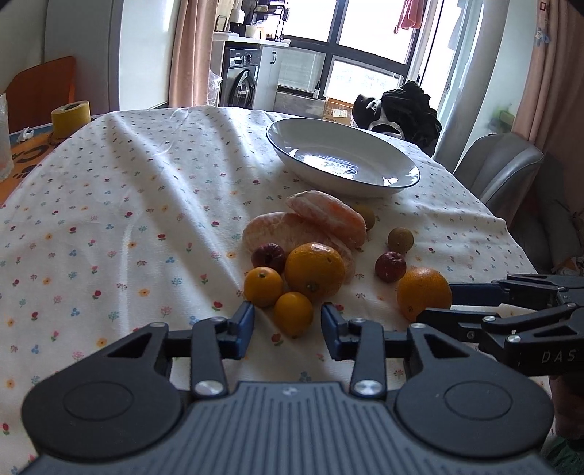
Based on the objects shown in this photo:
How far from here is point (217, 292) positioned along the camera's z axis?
17.5 cm

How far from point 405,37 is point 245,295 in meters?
2.915

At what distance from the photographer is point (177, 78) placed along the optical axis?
980 millimetres

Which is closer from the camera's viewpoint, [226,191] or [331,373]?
[331,373]

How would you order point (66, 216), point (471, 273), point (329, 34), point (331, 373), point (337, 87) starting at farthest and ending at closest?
point (337, 87)
point (329, 34)
point (471, 273)
point (66, 216)
point (331, 373)

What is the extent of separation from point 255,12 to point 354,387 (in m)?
3.065

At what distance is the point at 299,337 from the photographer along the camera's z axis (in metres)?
0.160

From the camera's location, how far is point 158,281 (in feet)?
0.560

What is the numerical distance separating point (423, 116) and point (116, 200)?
4.205ft

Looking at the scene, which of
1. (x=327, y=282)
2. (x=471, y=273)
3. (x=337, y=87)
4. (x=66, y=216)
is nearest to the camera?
(x=327, y=282)

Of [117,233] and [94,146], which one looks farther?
[94,146]

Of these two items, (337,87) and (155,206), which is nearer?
(155,206)

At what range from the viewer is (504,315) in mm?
199

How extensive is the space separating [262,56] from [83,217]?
222.3 centimetres

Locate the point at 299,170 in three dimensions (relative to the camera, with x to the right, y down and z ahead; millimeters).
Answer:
(11, -77, 279)

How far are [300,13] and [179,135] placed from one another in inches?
109.47

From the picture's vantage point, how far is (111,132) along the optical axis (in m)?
0.334

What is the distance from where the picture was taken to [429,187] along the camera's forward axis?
1.249 feet

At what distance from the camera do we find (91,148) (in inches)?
11.56

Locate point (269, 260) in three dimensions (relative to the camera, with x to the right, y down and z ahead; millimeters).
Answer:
(-13, 11, 182)

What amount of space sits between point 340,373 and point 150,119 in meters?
0.488

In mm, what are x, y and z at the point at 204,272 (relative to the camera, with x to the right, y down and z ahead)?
(-59, 20, 184)

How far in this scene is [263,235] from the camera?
0.682 feet
